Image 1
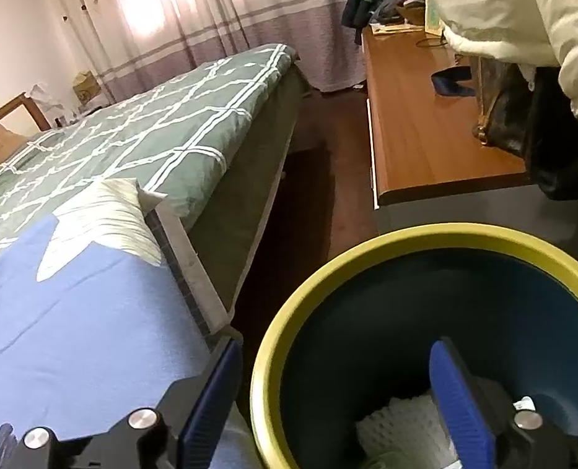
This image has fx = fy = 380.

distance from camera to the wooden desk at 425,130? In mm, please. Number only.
688
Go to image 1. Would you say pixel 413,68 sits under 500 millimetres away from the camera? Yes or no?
no
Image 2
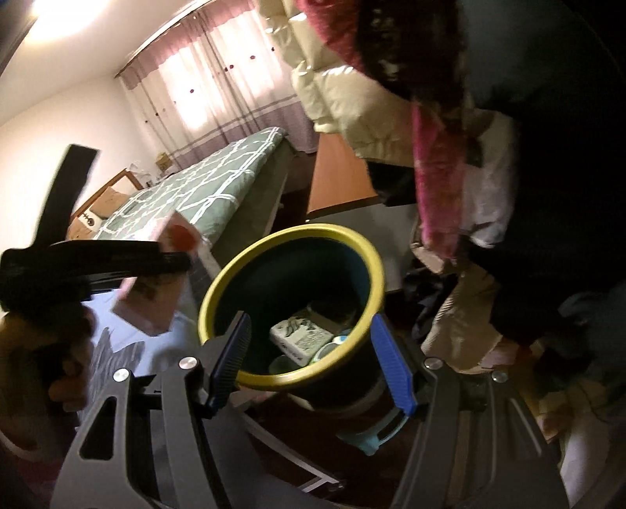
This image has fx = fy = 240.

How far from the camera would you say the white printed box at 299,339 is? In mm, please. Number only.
345
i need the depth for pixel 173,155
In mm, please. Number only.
2935
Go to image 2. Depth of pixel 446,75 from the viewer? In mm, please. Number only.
129
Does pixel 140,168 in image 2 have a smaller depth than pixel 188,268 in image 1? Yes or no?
no
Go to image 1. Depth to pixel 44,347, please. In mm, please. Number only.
236
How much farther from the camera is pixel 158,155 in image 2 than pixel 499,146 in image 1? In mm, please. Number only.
2371
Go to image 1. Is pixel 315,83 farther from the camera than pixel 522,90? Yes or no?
yes
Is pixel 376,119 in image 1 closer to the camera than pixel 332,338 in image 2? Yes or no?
no
